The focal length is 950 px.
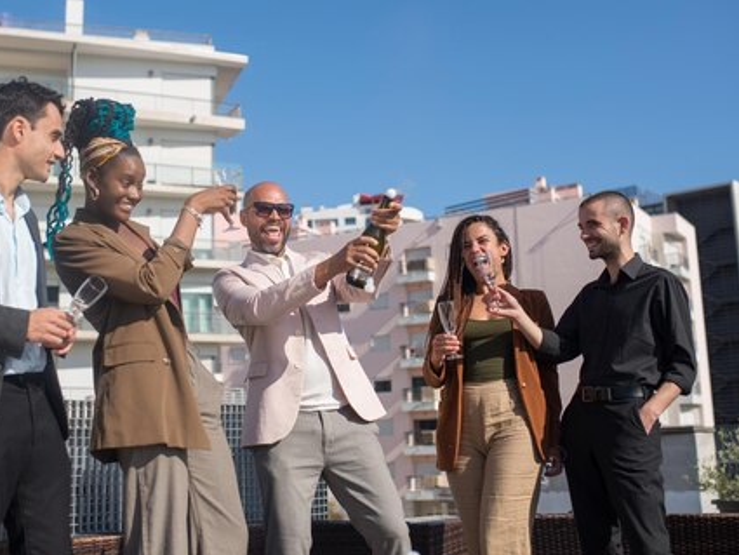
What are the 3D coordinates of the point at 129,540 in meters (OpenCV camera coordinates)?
(-0.72, 0.78, 2.81)

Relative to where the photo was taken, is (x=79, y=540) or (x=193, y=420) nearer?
(x=193, y=420)

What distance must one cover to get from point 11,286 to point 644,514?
7.81ft

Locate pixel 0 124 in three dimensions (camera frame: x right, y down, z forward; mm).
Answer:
(-1090, -452, 2731)

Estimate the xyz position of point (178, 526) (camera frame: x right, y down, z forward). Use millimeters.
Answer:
(-572, 743, 2822)

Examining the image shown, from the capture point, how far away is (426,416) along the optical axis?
51.6m

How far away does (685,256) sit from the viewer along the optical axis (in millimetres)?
58748

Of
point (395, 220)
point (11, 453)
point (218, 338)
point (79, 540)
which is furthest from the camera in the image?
point (218, 338)

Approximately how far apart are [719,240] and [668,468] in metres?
68.9

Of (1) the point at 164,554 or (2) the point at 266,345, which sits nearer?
(1) the point at 164,554

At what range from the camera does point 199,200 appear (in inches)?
122

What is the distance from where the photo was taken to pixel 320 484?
5.90 meters

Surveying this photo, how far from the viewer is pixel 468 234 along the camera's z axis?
13.1ft

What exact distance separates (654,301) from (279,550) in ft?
5.74

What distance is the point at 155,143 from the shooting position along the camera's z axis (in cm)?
3630

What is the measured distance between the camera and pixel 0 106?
2720 mm

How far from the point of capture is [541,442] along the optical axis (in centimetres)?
365

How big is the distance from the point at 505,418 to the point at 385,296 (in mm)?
51685

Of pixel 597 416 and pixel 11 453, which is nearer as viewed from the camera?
pixel 11 453

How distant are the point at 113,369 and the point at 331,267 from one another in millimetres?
810

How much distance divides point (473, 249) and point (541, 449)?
2.79 ft

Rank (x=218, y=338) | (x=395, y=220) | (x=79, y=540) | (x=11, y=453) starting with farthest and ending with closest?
(x=218, y=338) > (x=79, y=540) > (x=395, y=220) > (x=11, y=453)

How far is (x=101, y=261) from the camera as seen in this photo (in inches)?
112
